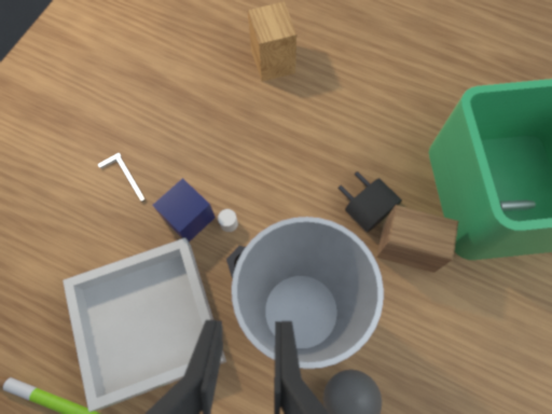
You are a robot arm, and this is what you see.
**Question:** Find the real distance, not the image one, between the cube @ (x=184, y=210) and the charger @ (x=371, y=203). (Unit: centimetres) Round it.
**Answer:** 15

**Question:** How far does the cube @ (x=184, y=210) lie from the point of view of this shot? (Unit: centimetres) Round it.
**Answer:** 35

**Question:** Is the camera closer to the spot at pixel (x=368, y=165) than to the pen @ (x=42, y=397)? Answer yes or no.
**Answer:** No.

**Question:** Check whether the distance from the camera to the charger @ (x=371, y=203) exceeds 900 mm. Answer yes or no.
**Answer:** No.

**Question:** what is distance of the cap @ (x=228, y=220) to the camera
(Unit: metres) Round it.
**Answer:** 0.36

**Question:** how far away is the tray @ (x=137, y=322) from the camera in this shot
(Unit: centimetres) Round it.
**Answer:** 35

